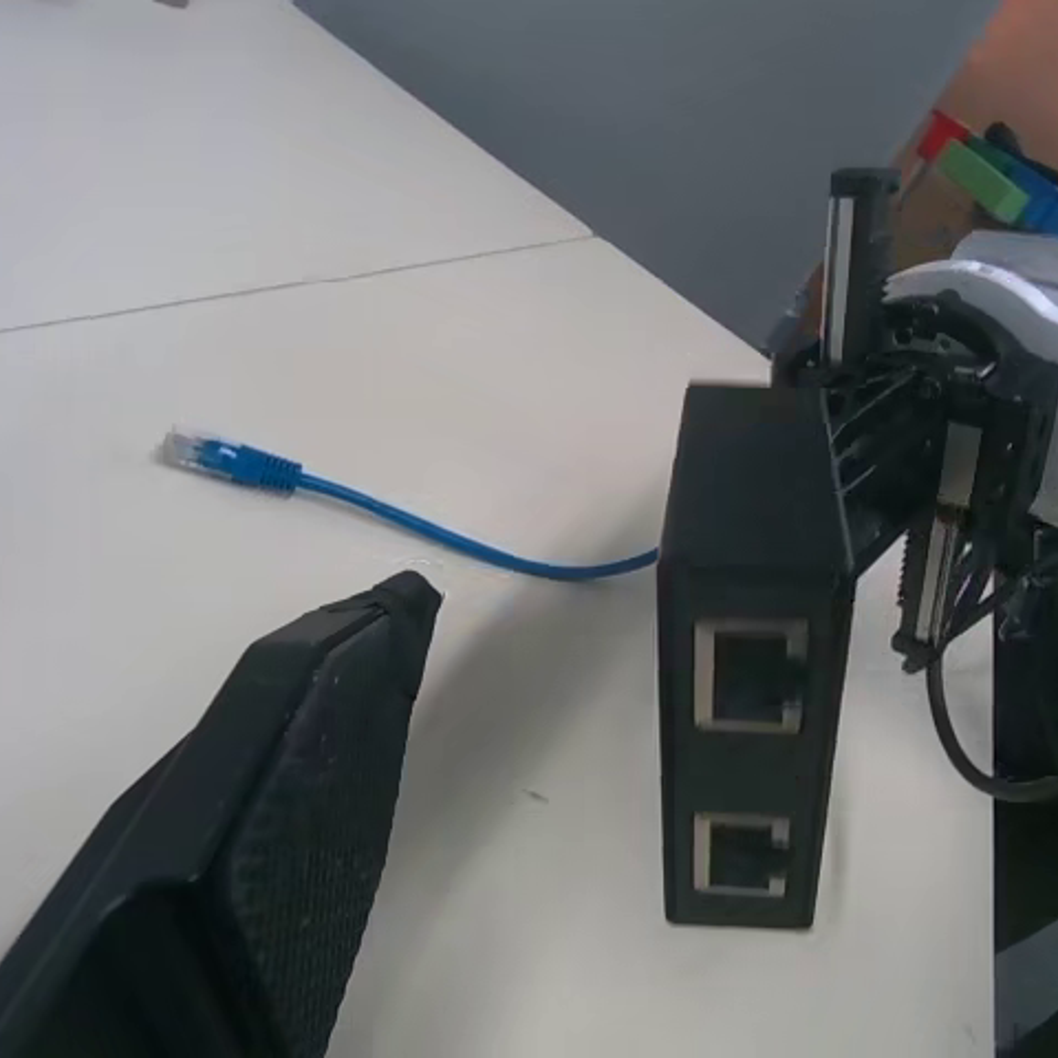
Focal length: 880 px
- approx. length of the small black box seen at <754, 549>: 72 mm.
